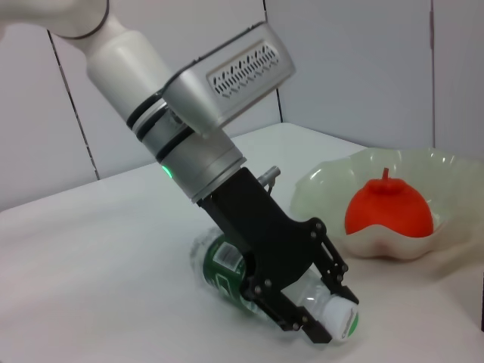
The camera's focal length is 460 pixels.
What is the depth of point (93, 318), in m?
0.47
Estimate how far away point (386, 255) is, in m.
0.48
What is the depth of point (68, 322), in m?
0.47
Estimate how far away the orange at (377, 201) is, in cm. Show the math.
Physical size ≈ 7.6 cm
Edges: (351, 200), (427, 204)
Size in pixels = √((427 - 351)² + (204 - 200)²) = 76 px
Distance from the camera = focal length × physical size / size in pixels = 460 × 7.6 / 76 = 46.0 cm
